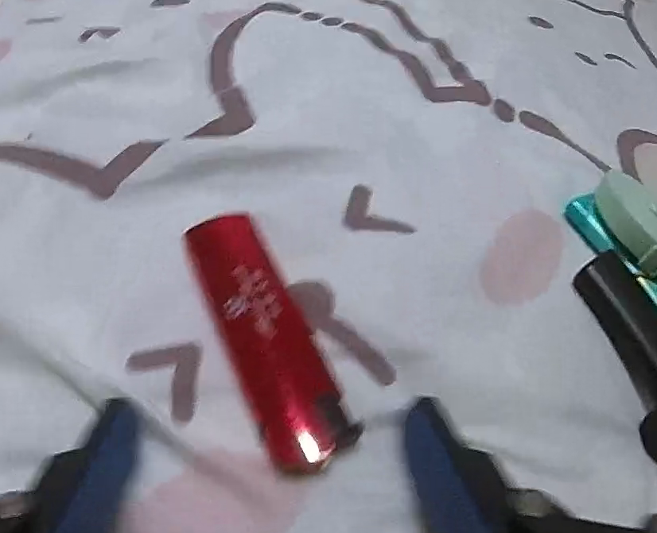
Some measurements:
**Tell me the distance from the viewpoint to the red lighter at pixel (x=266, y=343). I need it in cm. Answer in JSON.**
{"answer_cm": 12.1}

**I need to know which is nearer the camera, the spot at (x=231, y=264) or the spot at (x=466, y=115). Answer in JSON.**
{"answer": "spot at (x=231, y=264)"}

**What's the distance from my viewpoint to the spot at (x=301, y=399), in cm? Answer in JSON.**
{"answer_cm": 11.1}

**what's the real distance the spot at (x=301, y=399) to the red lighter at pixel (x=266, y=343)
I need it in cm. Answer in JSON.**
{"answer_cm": 1.8}

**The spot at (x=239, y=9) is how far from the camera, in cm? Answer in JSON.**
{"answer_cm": 25.5}

